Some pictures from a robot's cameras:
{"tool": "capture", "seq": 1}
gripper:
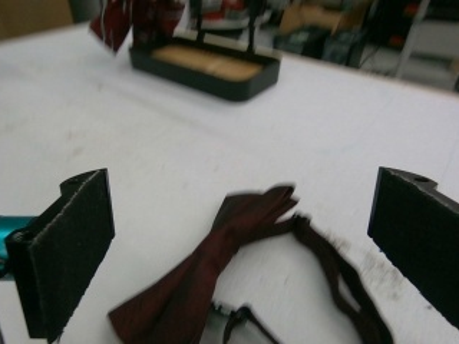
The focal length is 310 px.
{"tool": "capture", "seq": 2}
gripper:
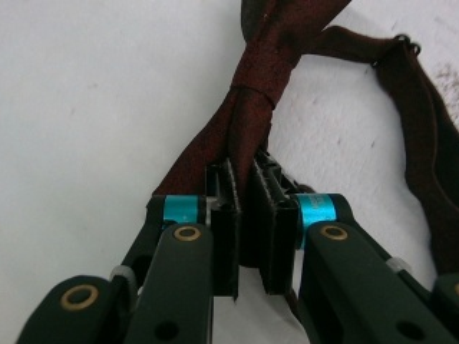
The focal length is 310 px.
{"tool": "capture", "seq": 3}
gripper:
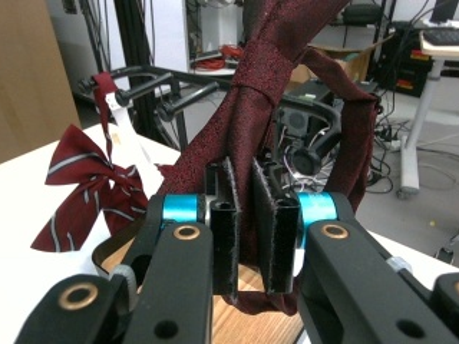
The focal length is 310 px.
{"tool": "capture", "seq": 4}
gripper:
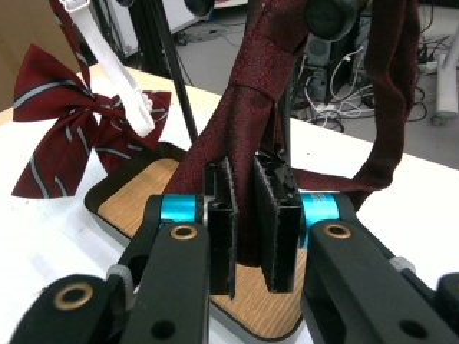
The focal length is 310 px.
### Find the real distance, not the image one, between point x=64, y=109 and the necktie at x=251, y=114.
0.207 m.

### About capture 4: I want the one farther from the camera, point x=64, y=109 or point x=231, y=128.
Point x=64, y=109.

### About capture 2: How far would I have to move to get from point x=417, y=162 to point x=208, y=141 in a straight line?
0.070 m.

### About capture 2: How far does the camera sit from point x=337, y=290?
0.056 m.

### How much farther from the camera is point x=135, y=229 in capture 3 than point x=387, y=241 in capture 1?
0.242 m.

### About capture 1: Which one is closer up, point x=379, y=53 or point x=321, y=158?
Point x=321, y=158.

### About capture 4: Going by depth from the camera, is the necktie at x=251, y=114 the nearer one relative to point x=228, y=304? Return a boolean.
True

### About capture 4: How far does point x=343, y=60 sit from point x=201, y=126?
1.270 m.

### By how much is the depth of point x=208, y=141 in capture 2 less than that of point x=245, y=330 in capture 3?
0.159 m.

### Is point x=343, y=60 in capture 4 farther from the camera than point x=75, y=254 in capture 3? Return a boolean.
True

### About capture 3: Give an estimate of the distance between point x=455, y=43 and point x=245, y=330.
1.220 m.

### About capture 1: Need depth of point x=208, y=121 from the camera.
0.321 m.

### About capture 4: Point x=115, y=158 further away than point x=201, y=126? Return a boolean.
False

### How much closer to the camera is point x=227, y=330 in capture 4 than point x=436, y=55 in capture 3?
0.845 m.

